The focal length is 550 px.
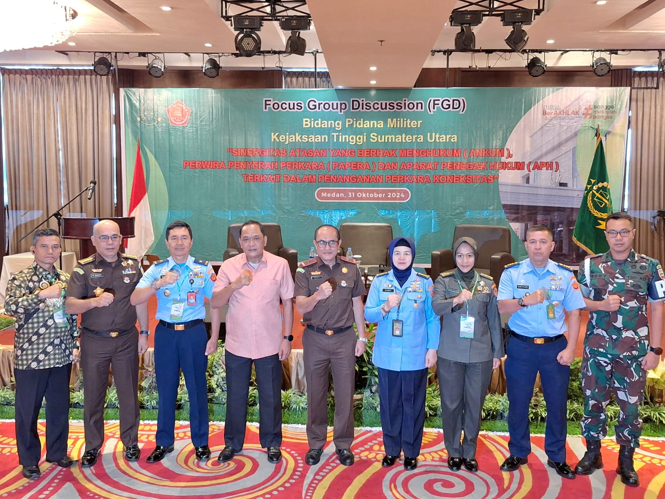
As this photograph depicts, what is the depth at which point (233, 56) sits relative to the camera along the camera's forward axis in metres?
7.92

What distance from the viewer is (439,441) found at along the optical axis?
3410mm

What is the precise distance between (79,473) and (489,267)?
4.78 meters

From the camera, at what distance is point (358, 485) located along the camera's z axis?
287 centimetres

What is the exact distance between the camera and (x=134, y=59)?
26.7 feet

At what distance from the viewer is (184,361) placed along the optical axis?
3.05 m

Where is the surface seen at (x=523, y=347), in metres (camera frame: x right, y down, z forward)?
(1.01, 0.52, 2.91)

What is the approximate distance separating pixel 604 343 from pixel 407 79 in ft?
16.8

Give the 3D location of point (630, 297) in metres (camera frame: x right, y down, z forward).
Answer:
(1.54, 0.25, 2.85)

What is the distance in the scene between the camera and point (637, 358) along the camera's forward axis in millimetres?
2842

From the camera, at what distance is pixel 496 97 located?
7.52 m

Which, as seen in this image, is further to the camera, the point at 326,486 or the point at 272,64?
the point at 272,64

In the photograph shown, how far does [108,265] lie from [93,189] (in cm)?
451

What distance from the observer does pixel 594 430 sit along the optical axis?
2.94 m

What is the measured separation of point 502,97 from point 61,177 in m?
6.60

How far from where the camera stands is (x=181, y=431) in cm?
356

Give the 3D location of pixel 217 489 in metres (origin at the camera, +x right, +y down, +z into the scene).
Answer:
(-0.60, 1.24, 2.83)

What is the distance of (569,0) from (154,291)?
179 inches

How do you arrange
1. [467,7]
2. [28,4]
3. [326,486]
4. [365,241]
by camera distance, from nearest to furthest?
[326,486] < [28,4] < [467,7] < [365,241]

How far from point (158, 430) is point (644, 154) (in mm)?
7883

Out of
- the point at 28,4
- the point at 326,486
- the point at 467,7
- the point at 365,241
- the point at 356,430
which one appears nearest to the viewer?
the point at 326,486

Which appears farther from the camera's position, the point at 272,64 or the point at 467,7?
the point at 272,64

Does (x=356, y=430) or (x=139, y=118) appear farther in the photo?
(x=139, y=118)
